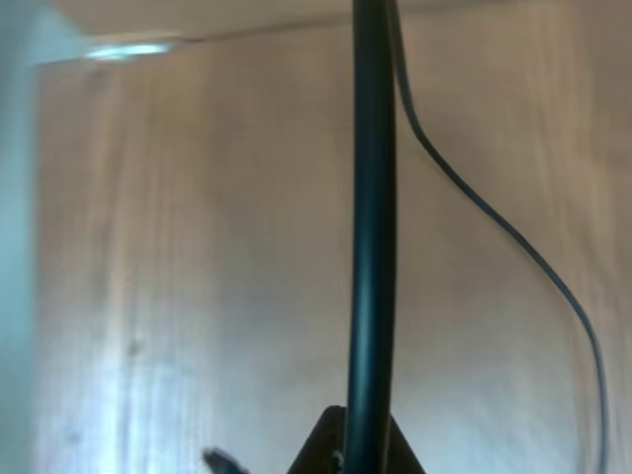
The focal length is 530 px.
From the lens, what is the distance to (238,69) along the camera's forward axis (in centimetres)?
42.1

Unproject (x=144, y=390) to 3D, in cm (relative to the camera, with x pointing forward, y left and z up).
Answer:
(39.5, 12.4, -11.2)

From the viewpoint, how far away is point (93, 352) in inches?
16.01

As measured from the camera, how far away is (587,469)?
0.330 metres

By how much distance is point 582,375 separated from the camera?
340 mm

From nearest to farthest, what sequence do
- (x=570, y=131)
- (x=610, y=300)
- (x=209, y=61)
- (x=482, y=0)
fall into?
(x=610, y=300) < (x=570, y=131) < (x=482, y=0) < (x=209, y=61)

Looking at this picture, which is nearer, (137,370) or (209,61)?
(137,370)

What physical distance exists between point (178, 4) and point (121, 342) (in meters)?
0.250

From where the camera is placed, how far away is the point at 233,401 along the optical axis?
0.381 meters

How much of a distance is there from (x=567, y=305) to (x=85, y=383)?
13.88 inches

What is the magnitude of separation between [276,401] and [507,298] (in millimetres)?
178

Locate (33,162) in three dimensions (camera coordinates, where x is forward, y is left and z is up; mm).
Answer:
(442, 223, 59)

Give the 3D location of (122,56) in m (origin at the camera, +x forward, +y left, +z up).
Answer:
(0.442, 0.154, 0.145)

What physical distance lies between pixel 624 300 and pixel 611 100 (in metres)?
0.144

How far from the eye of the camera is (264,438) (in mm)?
373

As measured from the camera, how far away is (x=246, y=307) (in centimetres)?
39.0

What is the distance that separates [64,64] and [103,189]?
0.376ft

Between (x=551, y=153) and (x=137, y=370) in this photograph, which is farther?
(x=137, y=370)

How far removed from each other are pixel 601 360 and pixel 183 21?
391 millimetres

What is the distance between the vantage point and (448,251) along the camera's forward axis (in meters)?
0.369

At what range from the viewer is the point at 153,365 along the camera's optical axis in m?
0.396

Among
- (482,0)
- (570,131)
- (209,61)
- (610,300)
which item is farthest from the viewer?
(209,61)
